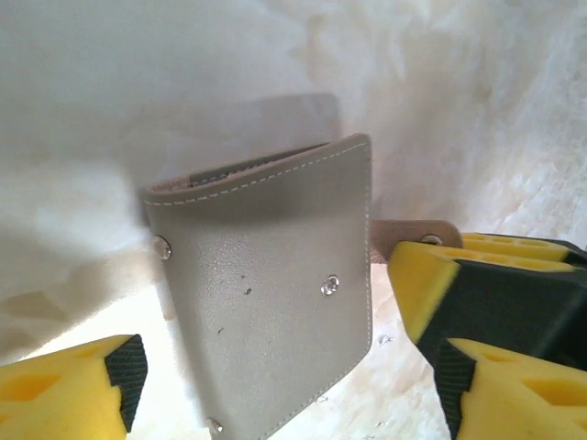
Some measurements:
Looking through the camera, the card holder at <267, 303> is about 12.0cm away.
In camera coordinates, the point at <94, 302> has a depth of 10.2cm.
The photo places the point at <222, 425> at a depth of 12.7cm.
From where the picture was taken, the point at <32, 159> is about 8.4cm away.
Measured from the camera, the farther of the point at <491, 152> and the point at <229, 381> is the point at <491, 152>.
